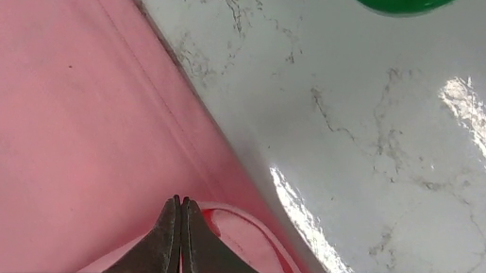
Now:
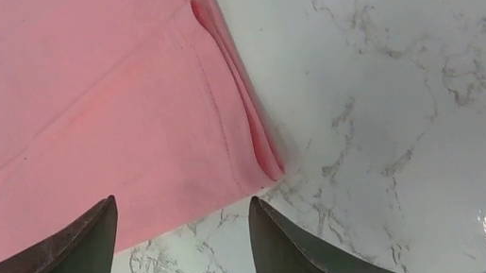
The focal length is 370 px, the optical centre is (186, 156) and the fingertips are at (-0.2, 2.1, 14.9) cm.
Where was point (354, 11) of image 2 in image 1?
[378, 135]
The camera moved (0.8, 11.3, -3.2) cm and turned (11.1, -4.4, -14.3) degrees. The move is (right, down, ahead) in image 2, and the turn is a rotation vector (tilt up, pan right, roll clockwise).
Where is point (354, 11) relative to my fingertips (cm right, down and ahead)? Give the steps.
In image 1: (378, 135)
Lens distortion: small
With the camera's turn undone = (378, 135) rotated by (-11.1, 4.4, 14.3) degrees = (410, 262)
Parallax in y = 262 - 11 = 251 px
Pixels from centre = 262 - 156 = 106 px
Depth = (focal length * move down - pixels from centre * move ahead) / parallax = (370 * 11.3 - 106 * (-3.2)) / 251 = (4181 - (-339.2)) / 251 = 4520.2 / 251 = 18.0 cm
Right of the camera = (x - centre x) * depth / focal length = (354 - 186) * 18.0 / 370 = 8.2 cm
Down from the camera = (y - centre y) * depth / focal length = (11 - 156) * 18.0 / 370 = -7.1 cm
Offset = (right, down, depth) - fingertips = (8.2, -7.1, 18.0) - (-0.2, 2.1, 14.9) = (8.4, -9.2, 3.1) cm
Would the fingertips close on that exact spot? no
